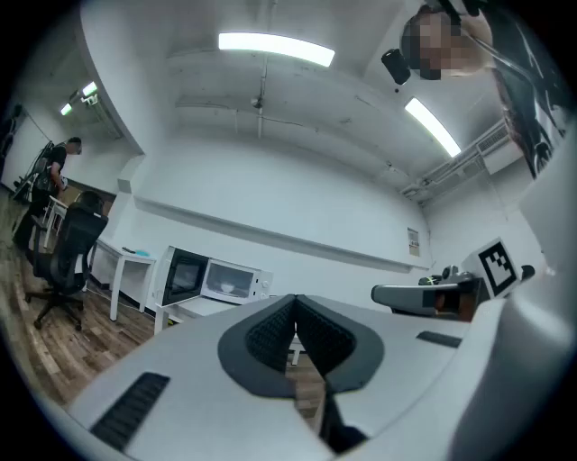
I want to know how far the spot at (410, 281) is from the camera.
(A) 2.05 m
(B) 2.97 m
(A)
In this picture, how far from the camera is the microwave located at (230, 280)?
(A) 0.82 m
(B) 1.38 m
(A)
When you look at this photo, can you tell me which of the two, the spot at (354, 249) or the spot at (377, 185), is positioned farther away from the camera that took it?
(A) the spot at (354, 249)
(B) the spot at (377, 185)
(B)
